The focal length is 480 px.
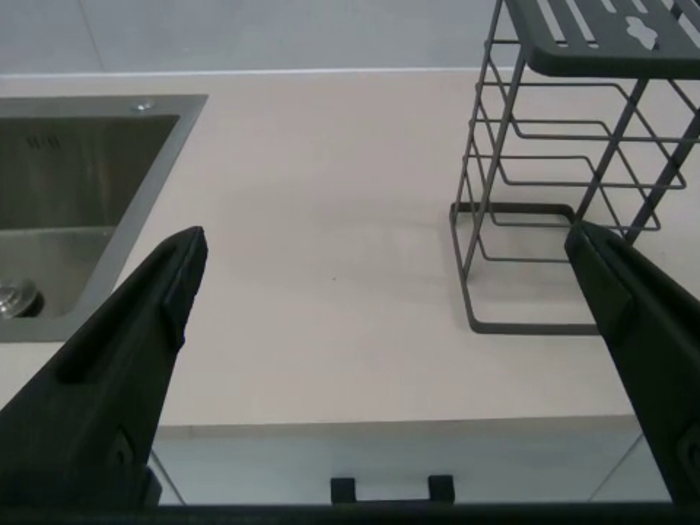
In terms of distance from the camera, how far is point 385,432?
0.291m

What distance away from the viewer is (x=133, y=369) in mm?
83

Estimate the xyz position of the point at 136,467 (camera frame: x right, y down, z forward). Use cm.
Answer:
(-3.9, 3.7, 8.4)

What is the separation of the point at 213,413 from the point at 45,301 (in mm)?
430

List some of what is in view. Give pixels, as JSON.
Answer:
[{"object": "rack", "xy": [613, 146]}]

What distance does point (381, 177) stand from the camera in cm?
48.8

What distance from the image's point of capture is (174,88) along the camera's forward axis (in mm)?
665

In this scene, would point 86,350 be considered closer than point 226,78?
Yes

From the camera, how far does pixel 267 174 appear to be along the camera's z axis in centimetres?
49.5

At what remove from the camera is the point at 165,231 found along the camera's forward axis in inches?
16.76

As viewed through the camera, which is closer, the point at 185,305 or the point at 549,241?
the point at 185,305

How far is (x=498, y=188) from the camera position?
47.6 cm

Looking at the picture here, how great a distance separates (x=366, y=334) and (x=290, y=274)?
0.085m

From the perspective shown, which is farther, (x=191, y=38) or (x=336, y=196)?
(x=191, y=38)

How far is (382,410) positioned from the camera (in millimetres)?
292

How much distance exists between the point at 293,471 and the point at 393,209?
242mm

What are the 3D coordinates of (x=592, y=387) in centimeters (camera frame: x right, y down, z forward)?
(15.7, 8.1, 30.3)

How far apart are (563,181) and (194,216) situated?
366mm
